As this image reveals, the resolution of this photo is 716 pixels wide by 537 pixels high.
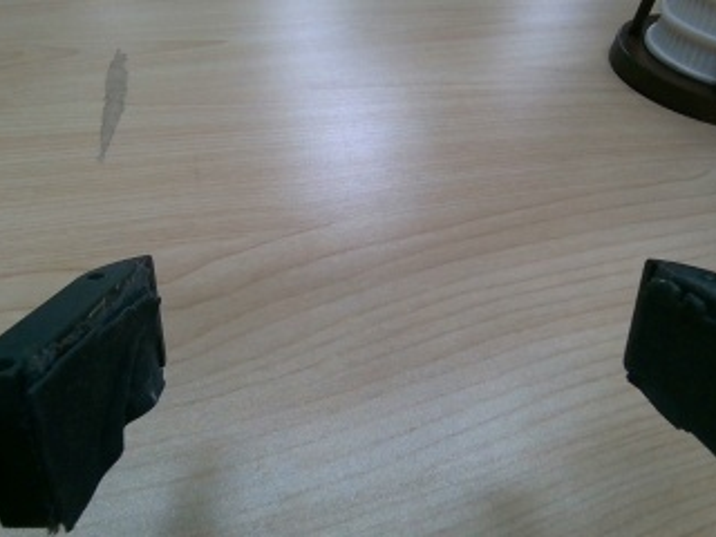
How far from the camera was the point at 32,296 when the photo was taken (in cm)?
13.8

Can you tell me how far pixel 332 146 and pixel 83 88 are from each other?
11.8 cm

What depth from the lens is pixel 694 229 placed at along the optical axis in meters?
0.180

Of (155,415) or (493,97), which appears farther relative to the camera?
(493,97)

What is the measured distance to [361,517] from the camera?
10.6 centimetres

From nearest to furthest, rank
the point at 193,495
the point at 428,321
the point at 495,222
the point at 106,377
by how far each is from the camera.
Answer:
the point at 106,377, the point at 193,495, the point at 428,321, the point at 495,222

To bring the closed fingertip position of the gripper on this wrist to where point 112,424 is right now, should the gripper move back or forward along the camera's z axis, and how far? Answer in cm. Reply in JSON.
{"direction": "back", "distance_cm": 3.8}

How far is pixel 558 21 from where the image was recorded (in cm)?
30.3

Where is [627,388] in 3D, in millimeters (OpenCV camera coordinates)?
(73, 33, 133)

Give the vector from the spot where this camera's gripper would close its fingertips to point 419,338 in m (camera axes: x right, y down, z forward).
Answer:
(0.011, 0.018, 0.027)

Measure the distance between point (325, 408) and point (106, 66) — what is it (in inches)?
8.05

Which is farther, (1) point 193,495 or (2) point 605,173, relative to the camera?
(2) point 605,173

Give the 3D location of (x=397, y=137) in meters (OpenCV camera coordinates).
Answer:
(0.016, -0.055, 0.206)

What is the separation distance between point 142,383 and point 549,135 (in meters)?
0.196

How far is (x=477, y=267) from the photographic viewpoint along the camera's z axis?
0.522ft

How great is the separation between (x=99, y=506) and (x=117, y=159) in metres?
0.128

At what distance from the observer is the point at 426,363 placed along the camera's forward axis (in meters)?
0.134

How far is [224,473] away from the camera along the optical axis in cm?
11.0

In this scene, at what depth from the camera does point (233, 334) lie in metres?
0.135

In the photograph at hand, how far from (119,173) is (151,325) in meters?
0.116

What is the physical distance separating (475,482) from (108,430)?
81 millimetres

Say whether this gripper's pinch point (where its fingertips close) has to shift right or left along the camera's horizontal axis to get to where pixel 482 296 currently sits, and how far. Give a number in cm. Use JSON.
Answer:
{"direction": "right", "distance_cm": 3.2}

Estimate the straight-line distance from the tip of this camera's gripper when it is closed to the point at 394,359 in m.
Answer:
0.032

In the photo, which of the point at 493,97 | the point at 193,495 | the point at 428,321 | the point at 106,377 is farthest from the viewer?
the point at 493,97

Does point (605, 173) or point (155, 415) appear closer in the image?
point (155, 415)

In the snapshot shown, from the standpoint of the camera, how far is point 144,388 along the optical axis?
0.084 meters

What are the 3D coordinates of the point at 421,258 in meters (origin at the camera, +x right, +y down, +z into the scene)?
(0.021, -0.003, 0.160)
